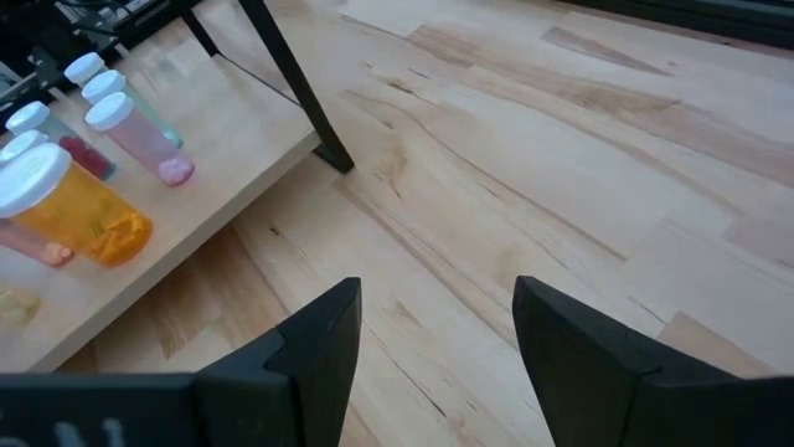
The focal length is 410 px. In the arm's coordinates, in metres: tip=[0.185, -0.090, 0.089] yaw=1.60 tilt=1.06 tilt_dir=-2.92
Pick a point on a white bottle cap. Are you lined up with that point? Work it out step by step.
White bottle cap: at (114, 107)
Spot straight below the gripper: (493, 396)
Error right in the image ≈ -0.183 m
Error up in the image ≈ 0.147 m
Image right, in the arm's axes = (cos(yaw), sin(yaw)) = (cos(1.60), sin(1.60)) = (-0.029, 1.000)
Image up, in the arm's axes = (-sin(yaw), cos(yaw)) = (-1.000, -0.029)
Move = error right × image right + error up × image up = -0.183 × (-0.029, 1.000) + 0.147 × (-1.000, -0.029) = (-0.142, -0.187) m
Target = tip + move = (0.185, -0.090) + (-0.142, -0.187) = (0.043, -0.277) m
Distance to move = √((-0.142)² + (-0.187)²) = 0.235 m
Lined up (within 0.02 m)? 0.235 ≥ 0.02, so no
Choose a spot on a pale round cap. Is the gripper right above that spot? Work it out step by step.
Pale round cap: at (108, 82)
Spot straight below the gripper: (493, 396)
Error right in the image ≈ -0.202 m
Error up in the image ≈ 0.179 m
Image right, in the arm's axes = (cos(yaw), sin(yaw)) = (cos(1.60), sin(1.60)) = (-0.029, 1.000)
Image up, in the arm's axes = (-sin(yaw), cos(yaw)) = (-1.000, -0.029)
Move = error right × image right + error up × image up = -0.202 × (-0.029, 1.000) + 0.179 × (-1.000, -0.029) = (-0.173, -0.207) m
Target = tip + move = (0.185, -0.090) + (-0.173, -0.207) = (0.012, -0.297) m
Distance to move = √((-0.173)² + (-0.207)²) = 0.270 m
Lined up (within 0.02 m)? 0.270 ≥ 0.02, so no
